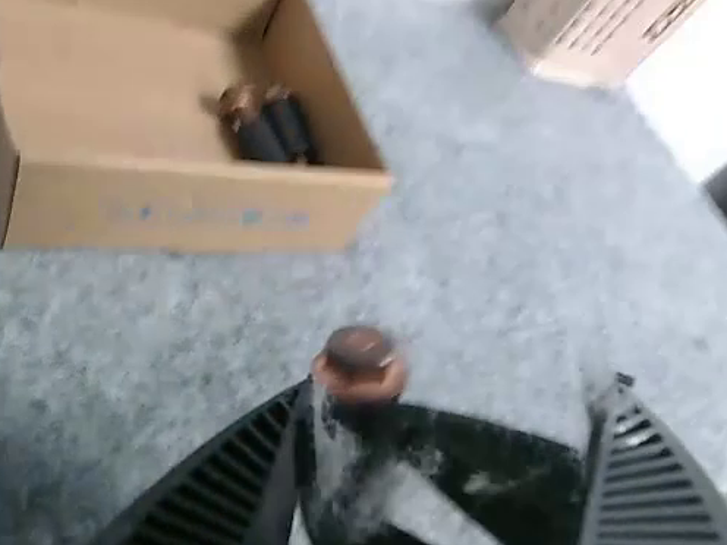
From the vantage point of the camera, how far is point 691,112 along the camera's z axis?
2.685 ft

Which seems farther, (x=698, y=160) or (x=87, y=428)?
(x=698, y=160)

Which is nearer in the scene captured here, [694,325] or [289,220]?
[289,220]

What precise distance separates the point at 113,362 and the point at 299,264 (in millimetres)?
99

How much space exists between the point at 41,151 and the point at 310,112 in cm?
16.2

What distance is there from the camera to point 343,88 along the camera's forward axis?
32.1 centimetres

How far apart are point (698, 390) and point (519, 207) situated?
15.7 cm

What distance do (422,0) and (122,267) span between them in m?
0.379

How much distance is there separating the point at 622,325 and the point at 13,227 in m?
0.335

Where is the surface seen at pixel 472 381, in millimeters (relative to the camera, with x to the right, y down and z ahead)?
(52, 52, 314)

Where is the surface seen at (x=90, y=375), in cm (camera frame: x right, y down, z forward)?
(-9.3, 3.5, 22.2)

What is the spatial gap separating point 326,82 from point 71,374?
0.188 metres

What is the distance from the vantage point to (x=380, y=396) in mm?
125

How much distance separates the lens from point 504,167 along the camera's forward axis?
44.8 centimetres

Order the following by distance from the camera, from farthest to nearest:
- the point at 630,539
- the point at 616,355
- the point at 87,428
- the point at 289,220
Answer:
the point at 616,355 → the point at 289,220 → the point at 87,428 → the point at 630,539

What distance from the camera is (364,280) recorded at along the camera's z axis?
31.5cm

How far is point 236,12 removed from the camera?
1.187 feet

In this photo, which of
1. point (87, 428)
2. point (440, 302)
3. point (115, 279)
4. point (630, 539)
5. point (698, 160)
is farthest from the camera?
point (698, 160)

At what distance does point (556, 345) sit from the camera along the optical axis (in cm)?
36.4

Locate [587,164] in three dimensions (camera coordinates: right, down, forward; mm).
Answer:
(170, -82, 511)

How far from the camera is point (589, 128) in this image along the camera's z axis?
0.556 m

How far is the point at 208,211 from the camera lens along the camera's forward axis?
0.833 feet

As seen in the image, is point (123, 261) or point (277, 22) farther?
point (277, 22)
